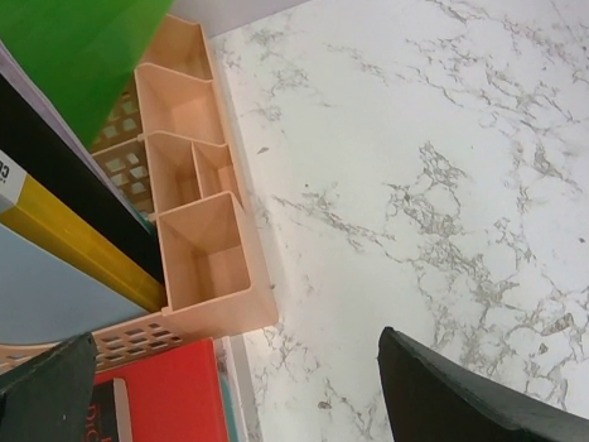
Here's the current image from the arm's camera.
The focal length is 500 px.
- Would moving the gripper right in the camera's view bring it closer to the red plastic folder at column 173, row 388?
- No
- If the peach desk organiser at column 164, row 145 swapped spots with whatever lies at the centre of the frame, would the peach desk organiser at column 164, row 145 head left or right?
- Right
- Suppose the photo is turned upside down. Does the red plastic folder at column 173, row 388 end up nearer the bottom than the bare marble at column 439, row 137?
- No
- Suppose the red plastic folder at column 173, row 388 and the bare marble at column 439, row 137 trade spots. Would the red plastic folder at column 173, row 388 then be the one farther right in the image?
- Yes
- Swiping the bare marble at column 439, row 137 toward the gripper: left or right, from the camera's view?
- Left
